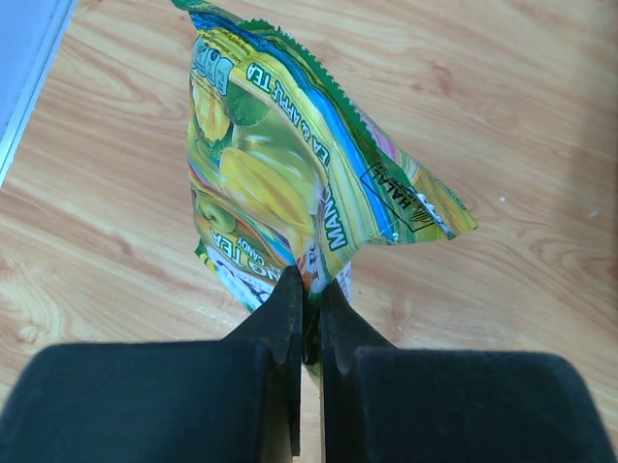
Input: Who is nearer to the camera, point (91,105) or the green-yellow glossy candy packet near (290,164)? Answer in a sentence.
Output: Between point (91,105) and the green-yellow glossy candy packet near (290,164), the lens is nearest to the green-yellow glossy candy packet near (290,164).
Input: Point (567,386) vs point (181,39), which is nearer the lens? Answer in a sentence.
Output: Between point (567,386) and point (181,39), the one that comes first in depth is point (567,386).
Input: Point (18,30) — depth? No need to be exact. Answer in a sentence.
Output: The camera is separated from point (18,30) by 301 millimetres.
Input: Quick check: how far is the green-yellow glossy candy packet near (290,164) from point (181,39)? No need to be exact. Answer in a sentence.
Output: The straight-line distance between the green-yellow glossy candy packet near (290,164) and point (181,39) is 243 millimetres.
